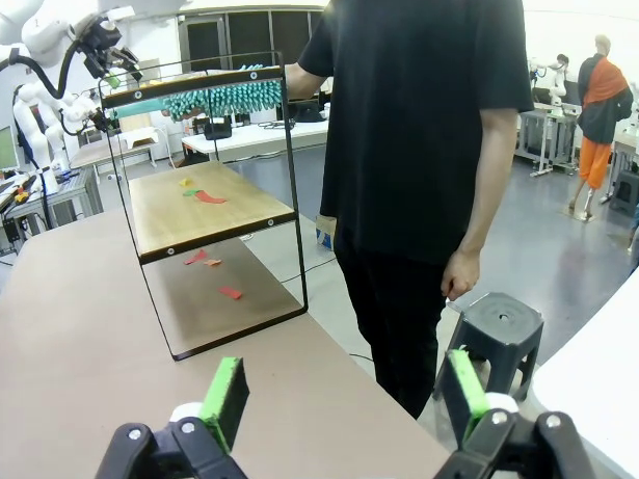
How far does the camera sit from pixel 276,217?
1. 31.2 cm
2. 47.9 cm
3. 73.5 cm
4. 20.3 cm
2.
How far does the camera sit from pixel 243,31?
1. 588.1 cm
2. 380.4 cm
1.
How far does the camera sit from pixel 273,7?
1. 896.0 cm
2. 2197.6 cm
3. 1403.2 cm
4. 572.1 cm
4.
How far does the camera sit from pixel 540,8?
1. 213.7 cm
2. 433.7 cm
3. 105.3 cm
2.
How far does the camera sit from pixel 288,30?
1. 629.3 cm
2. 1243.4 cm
1.
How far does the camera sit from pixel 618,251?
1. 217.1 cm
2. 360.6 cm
1.
